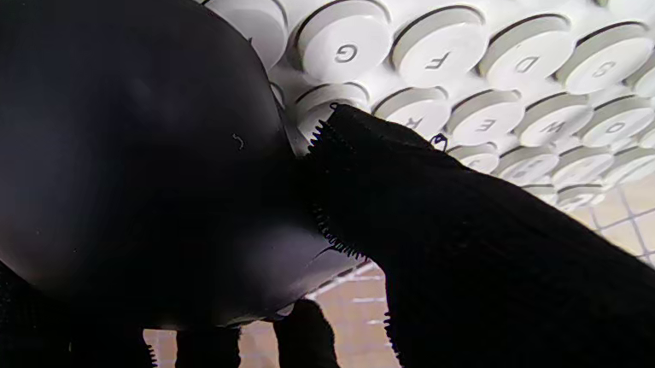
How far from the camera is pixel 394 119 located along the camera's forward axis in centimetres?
10.8

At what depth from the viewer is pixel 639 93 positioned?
4.69 inches

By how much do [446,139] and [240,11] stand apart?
64mm

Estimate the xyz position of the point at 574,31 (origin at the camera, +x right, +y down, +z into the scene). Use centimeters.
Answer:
(4.5, -2.8, 9.8)

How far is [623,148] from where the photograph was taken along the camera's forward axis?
143 millimetres

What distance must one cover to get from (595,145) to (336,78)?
0.08 meters

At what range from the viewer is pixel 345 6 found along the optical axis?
80 millimetres

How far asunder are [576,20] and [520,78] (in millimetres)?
14

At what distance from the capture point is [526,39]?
0.09m

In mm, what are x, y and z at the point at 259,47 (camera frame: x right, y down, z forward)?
(-12, -23, 81)

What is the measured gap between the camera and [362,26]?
0.08 metres

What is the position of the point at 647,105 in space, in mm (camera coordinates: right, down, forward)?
(74, -18, 125)

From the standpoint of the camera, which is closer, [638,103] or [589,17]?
[589,17]

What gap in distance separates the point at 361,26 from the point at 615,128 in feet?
0.28

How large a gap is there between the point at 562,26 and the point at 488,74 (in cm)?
1.4

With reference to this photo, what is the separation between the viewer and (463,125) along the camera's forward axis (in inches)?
4.50

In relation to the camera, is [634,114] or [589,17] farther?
[634,114]

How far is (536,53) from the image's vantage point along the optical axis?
0.323ft

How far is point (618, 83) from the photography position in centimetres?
11.5
